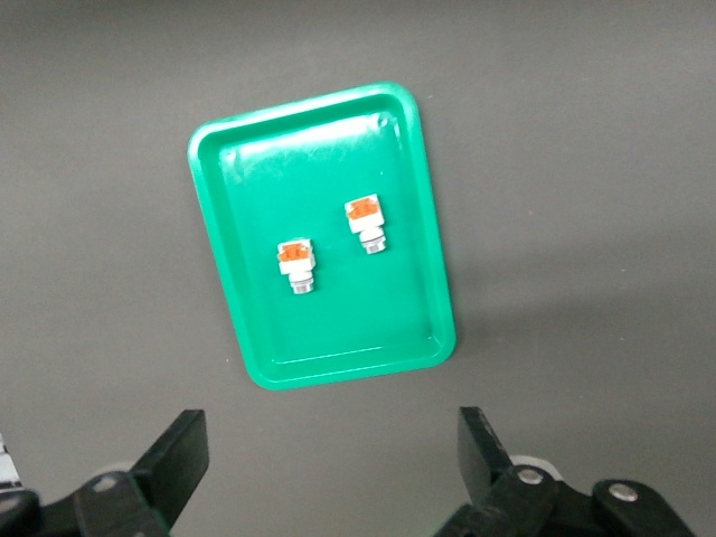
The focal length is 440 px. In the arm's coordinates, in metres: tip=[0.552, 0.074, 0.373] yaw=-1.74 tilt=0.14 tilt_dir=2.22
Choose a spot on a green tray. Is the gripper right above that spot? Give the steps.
Green tray: at (276, 170)
Going straight down, the gripper lands at: (382, 265)
Gap right in the image ≈ -0.125 m
Gap up in the image ≈ 0.118 m
Image right, in the arm's axes = (cos(yaw), sin(yaw)) = (cos(-1.74), sin(-1.74)) = (-0.168, -0.986)
Image up, in the arm's axes = (-sin(yaw), cos(yaw)) = (0.986, -0.168)
Move = gap right * image right + gap up * image up = -0.125 * (-0.168, -0.986) + 0.118 * (0.986, -0.168) = (0.137, 0.103) m
Goal = tip + move = (0.552, 0.074) + (0.137, 0.103) = (0.689, 0.177) m
Length of the move = sqrt(0.137^2 + 0.103^2) = 0.171 m
Lined up (within 0.02 m)? 0.171 >= 0.02, so no
